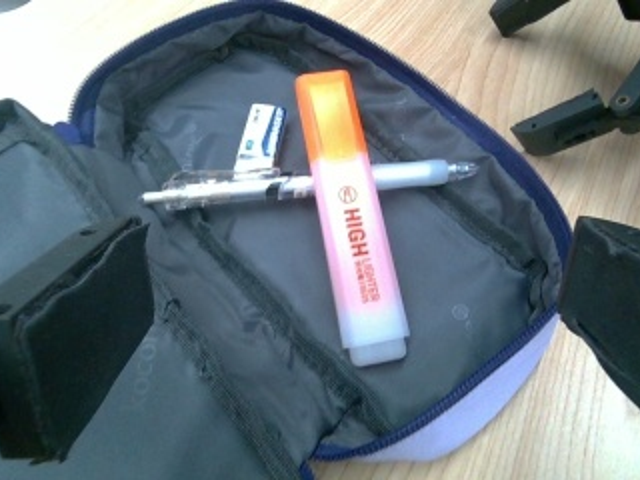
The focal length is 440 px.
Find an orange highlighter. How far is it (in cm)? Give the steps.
Location: (361, 271)
Opposite edges: (326, 73), (379, 362)
Size in the image = √((379 - 326)² + (362 - 73)²) = 294 px
Physical size ≈ 12.2 cm
Depth = focal length × physical size / size in the image = 440 × 12.2 / 294 = 18.3 cm
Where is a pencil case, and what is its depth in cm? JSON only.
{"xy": [241, 397], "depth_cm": 14.0}
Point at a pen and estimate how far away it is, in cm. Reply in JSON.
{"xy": [189, 195], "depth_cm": 18.3}
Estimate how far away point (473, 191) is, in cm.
19.8
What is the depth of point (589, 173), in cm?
22.6
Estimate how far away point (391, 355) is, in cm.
16.4
